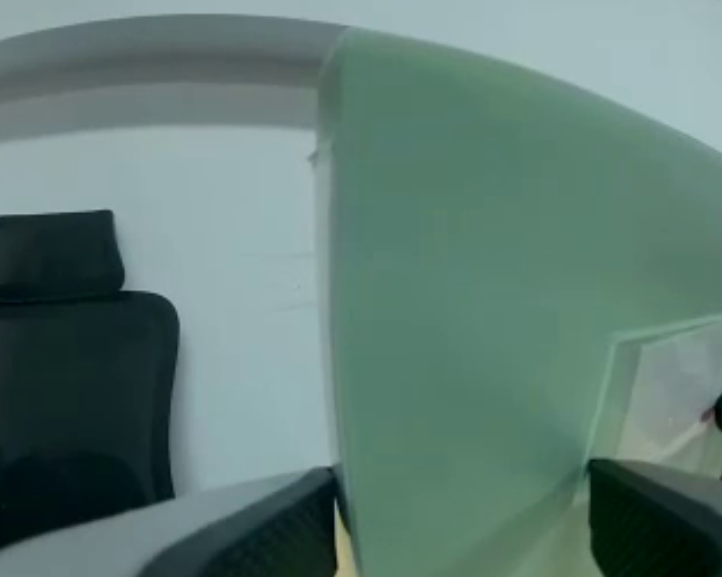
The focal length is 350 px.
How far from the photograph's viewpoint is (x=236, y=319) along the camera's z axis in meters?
0.718

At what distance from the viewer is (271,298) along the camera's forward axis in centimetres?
72.6

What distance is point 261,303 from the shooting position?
0.725 metres

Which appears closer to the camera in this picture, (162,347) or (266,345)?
(162,347)

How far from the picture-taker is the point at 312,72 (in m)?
0.701

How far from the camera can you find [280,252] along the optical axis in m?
0.723

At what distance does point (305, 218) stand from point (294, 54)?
33.8 centimetres

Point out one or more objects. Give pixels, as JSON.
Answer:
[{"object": "flat green box", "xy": [520, 384]}]

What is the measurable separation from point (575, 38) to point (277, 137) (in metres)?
0.719

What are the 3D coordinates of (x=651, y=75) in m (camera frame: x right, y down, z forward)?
(0.757, -0.620, 0.658)

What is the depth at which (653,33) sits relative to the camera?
65.2 cm

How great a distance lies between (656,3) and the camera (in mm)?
646

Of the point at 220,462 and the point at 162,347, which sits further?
the point at 220,462

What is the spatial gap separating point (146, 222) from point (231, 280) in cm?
20.9

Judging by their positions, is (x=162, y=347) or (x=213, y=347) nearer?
(x=162, y=347)

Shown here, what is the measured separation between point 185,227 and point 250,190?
146 millimetres

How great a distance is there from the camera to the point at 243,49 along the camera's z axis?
0.638 m

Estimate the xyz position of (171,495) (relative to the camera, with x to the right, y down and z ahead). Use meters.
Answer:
(-0.368, 0.369, 0.583)
